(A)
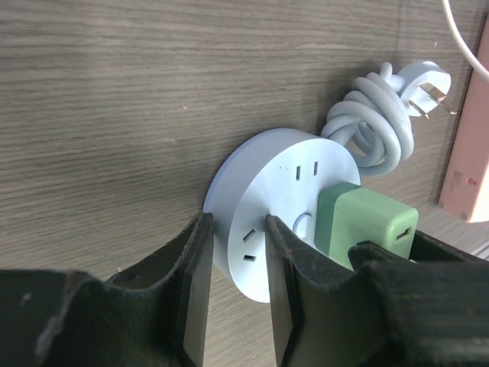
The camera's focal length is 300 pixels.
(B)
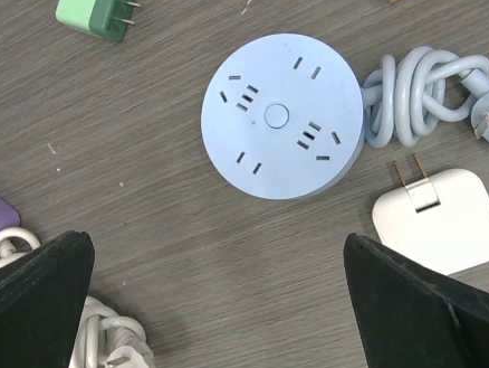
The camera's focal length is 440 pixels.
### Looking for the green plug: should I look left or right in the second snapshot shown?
left

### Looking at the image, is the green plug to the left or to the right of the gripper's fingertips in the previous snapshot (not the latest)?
right

